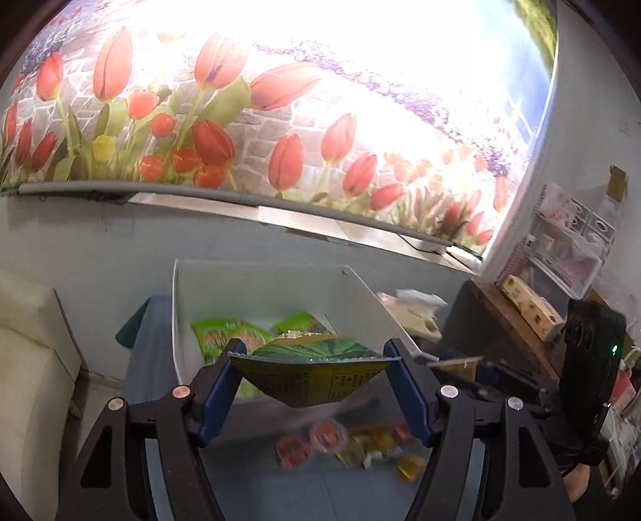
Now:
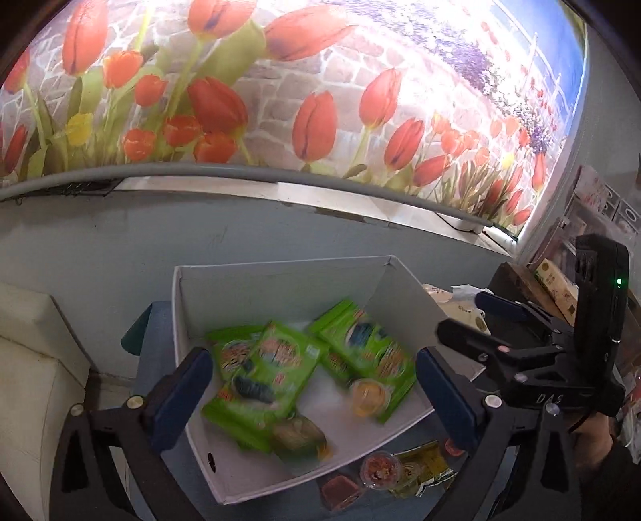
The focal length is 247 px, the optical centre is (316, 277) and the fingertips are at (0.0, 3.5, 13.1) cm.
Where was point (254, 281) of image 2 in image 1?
[233, 279]
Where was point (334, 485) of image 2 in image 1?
[287, 443]
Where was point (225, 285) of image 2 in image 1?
[211, 280]
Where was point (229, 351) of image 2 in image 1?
[209, 336]
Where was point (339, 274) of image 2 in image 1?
[299, 279]
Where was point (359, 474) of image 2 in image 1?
[309, 437]
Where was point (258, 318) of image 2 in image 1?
[234, 313]
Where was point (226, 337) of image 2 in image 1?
[208, 324]
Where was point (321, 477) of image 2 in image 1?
[275, 436]
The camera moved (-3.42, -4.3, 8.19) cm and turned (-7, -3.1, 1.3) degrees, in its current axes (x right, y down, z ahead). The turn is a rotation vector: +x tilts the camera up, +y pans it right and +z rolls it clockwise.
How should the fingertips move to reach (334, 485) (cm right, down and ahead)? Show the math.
Same point in image 1: (287, 443)
Lens distortion: too large to triangulate
Estimated depth ≈ 18.1 cm
Right of the camera ≈ 1.8 cm
Down from the camera ≈ 20.8 cm
Offset = (right, down, depth) - fingertips = (1.8, 20.8, 18.1) - (0.0, 3.5, 13.1) = (1.8, 17.3, 5.0) cm
Would closing now pinch that exact spot? no
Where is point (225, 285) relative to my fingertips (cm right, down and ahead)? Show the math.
Same point in image 1: (211, 280)
Lens distortion: small
Without the rotation = (211, 280) rotated by (7, 3.1, -1.3) degrees = (226, 252)
Shift in y = 252 - 285 = -33 px
Pixels from centre = 252 - 277 = -25 px
Depth = (focal length * move down - pixels from centre * move ahead) / shift = (247 * (-4.3) - (-25) * 8.19) / (-33) = (-1062.1 - (-204.75)) / (-33) = -857.35 / (-33) = 26.0 cm
Right of the camera ≈ -9.9 cm
Down from the camera ≈ 0.9 cm
Offset = (right, down, depth) - fingertips = (-9.9, 0.9, 26.0) - (0.0, 3.5, 13.1) = (-9.9, -2.6, 12.9) cm
Would closing now pinch that exact spot? no
